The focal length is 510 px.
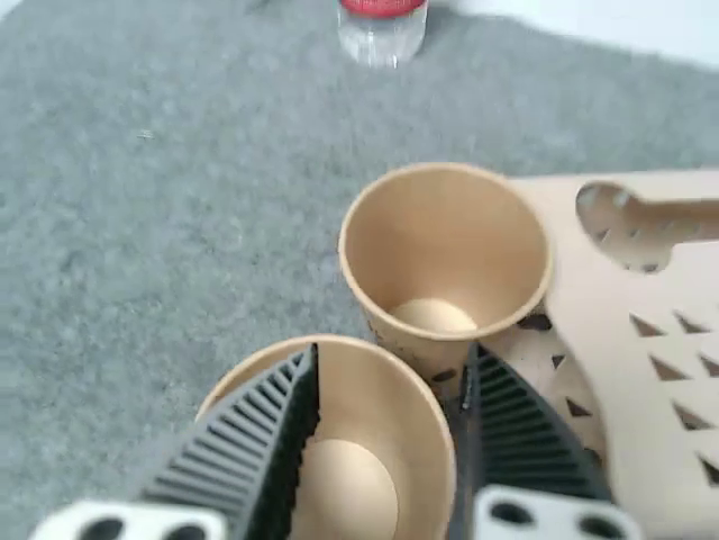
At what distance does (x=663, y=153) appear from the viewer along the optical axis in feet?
0.957

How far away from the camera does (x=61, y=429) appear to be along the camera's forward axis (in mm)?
204

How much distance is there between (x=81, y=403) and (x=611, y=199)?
0.228 m

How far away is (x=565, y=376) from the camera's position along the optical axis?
210mm

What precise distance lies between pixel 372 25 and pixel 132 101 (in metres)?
0.155

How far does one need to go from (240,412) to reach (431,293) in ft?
0.470

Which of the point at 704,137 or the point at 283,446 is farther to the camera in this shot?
the point at 704,137

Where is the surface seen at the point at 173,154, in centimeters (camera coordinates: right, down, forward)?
(-9.9, -6.2, 29.0)

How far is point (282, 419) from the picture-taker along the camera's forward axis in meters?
0.098

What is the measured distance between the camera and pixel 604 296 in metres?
0.160

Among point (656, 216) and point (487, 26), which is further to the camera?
point (487, 26)

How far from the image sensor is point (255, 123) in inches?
12.01

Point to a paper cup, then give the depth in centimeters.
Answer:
(349,485), 18.5 centimeters

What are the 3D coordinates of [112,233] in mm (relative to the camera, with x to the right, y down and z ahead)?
(-118, -16, 258)

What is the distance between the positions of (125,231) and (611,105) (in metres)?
0.291

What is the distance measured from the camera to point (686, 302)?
159 mm

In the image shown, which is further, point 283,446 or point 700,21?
point 700,21

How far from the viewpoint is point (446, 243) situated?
0.205 metres
